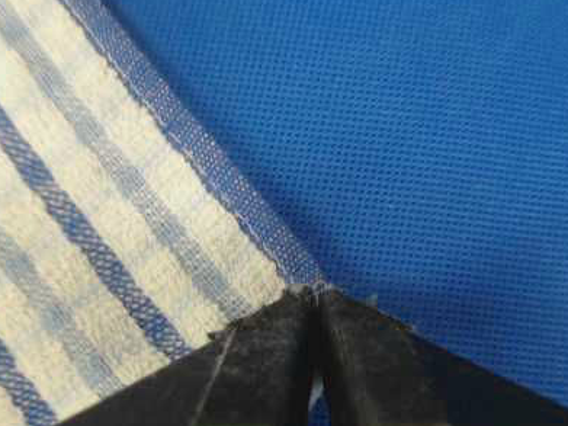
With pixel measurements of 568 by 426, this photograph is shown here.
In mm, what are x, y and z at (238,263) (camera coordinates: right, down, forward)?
(-8, 9, 175)

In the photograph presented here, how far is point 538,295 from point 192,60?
0.266 ft

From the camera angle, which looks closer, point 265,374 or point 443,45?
point 265,374

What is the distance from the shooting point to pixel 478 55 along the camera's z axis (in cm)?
18.8

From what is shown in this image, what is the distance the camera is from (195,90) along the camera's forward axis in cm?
18.7

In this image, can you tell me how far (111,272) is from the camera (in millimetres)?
176

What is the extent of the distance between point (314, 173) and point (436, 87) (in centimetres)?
3.0

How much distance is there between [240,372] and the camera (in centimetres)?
10.7

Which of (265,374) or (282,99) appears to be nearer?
(265,374)

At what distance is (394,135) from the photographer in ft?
0.604

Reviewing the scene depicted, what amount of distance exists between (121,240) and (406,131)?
0.058 metres

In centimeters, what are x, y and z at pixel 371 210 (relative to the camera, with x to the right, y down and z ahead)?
(1.7, -0.1, 18.0)

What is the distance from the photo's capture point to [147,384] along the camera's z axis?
10.1cm

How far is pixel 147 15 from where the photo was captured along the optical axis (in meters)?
0.191

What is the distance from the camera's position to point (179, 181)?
0.180 metres

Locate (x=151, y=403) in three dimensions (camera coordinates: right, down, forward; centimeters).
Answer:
(-1.3, 1.9, 9.5)

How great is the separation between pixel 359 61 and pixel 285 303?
0.217ft

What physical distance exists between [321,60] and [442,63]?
0.94 inches

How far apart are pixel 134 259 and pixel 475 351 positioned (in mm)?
66

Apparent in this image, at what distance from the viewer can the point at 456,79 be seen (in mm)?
187
